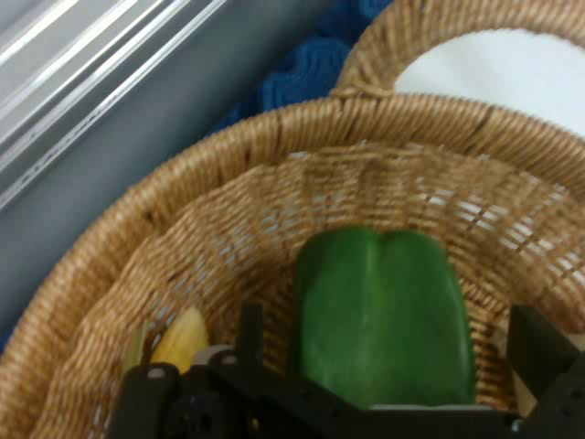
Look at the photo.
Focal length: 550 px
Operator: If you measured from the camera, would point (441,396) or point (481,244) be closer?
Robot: point (441,396)
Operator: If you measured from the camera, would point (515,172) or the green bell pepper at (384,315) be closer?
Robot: the green bell pepper at (384,315)
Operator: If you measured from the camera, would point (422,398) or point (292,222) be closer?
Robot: point (422,398)
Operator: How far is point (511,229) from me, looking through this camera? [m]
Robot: 0.235 m
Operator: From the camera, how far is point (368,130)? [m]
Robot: 0.207 m
